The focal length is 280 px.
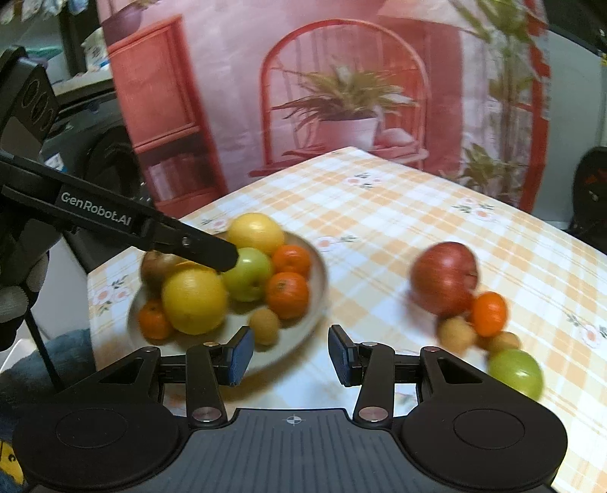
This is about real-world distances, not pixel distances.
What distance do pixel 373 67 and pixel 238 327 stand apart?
61.1 centimetres

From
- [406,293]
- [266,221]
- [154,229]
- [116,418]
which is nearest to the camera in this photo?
[116,418]

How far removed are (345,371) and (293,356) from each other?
0.120 m

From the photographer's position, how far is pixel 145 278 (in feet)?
0.797

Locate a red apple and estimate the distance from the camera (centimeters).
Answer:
[445, 276], 18.6 centimeters

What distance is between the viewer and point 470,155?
63.5 centimetres

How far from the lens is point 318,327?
23.3 centimetres

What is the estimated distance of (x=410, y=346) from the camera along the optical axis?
0.658 feet

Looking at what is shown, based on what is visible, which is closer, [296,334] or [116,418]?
[116,418]

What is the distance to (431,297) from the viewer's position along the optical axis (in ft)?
0.635

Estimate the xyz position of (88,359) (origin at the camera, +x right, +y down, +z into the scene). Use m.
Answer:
(-0.224, 0.104, 0.240)

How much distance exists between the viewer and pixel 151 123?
54.7 cm

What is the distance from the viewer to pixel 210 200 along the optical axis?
69.0 centimetres

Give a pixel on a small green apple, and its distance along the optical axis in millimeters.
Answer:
[516, 373], 122 millimeters

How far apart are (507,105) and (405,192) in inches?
22.46

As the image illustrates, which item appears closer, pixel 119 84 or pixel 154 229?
pixel 154 229

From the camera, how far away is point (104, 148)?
0.786m

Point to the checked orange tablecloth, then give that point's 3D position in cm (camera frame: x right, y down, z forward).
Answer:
[379, 227], at (10.8, -4.6, 33.2)

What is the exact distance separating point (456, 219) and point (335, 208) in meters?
0.168

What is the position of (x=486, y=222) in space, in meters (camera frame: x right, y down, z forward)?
(0.260, -0.057, 0.307)

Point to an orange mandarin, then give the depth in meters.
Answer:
[489, 312], 0.175 meters
